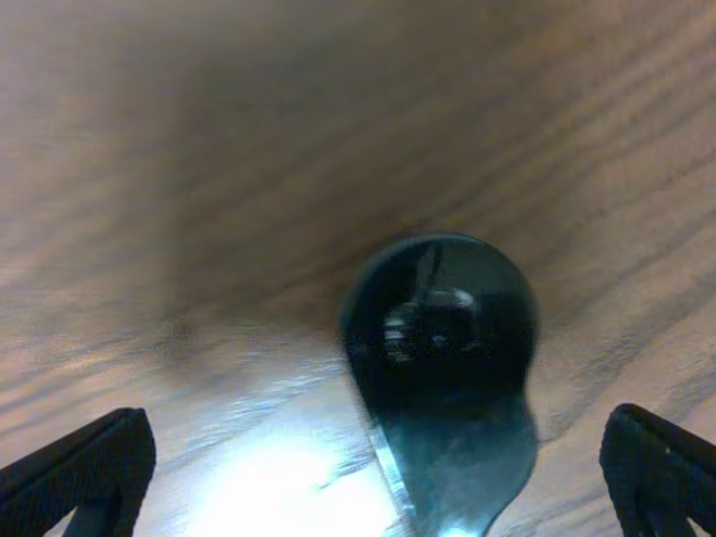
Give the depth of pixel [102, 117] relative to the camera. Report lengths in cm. It's 12.6 centimetres away.
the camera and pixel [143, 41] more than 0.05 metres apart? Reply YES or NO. YES
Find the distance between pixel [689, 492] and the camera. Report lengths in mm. 67 millimetres from the camera.
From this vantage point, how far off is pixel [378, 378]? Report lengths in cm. Maybe 11.0 centimetres.
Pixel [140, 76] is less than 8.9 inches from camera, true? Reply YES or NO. YES
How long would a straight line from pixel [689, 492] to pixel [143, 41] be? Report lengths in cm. Straight line: 14.8 centimetres.
